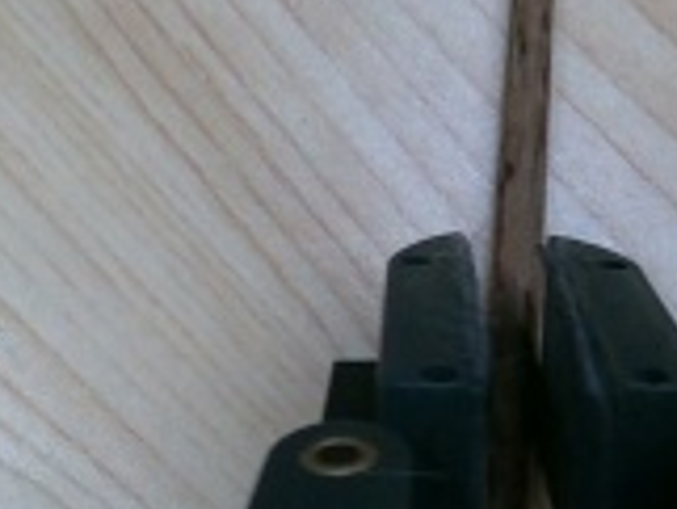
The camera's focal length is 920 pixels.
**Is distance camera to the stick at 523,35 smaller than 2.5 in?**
nope

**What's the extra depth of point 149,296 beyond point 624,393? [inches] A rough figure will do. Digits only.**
2

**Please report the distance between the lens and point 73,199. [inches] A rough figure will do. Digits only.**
5

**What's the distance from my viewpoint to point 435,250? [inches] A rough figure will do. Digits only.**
4

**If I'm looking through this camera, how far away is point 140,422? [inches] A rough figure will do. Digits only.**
4

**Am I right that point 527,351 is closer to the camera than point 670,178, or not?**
yep

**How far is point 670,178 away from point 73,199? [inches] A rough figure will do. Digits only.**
3

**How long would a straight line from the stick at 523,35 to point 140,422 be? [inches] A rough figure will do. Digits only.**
3

